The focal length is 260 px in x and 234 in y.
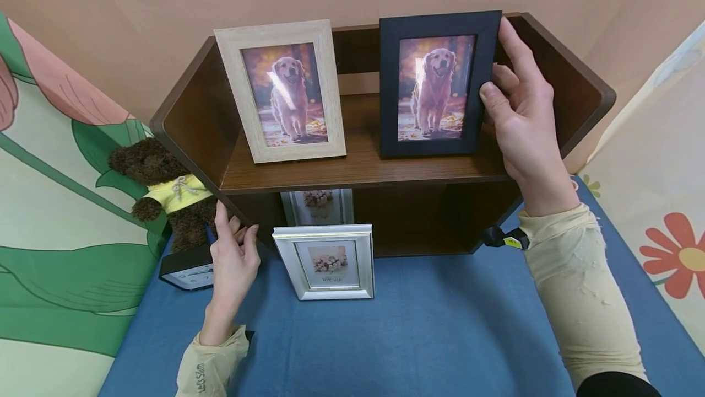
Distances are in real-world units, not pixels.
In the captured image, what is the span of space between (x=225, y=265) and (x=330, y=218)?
0.789ft

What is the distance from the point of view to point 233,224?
399 millimetres

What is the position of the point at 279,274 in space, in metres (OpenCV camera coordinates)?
(-0.162, 0.176, 0.544)

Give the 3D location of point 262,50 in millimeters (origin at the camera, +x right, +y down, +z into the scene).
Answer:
(-100, -174, 278)

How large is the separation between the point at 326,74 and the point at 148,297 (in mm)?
604

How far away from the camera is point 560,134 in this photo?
258 millimetres

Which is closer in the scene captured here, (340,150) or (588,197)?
(340,150)

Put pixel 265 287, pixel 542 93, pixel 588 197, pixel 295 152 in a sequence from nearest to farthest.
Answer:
pixel 542 93
pixel 295 152
pixel 265 287
pixel 588 197

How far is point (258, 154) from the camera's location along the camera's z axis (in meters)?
0.32

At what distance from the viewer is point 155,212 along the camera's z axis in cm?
54.9

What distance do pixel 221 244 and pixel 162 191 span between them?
0.32 m

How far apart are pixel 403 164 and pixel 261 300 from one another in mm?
422

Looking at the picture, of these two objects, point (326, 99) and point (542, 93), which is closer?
point (542, 93)

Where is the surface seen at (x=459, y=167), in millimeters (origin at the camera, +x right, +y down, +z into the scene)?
(126, -42, 322)

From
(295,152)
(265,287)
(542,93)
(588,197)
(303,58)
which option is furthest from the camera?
(588,197)

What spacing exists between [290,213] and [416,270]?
296 millimetres

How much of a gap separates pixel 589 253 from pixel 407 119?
0.792 feet

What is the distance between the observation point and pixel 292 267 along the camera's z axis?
447 mm

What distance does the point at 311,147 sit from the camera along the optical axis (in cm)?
32.3

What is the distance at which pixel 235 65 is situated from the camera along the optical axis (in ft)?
0.91

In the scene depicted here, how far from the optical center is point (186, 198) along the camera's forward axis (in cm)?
58.9

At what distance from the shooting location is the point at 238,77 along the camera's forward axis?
0.28 metres

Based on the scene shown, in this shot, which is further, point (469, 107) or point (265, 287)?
point (265, 287)
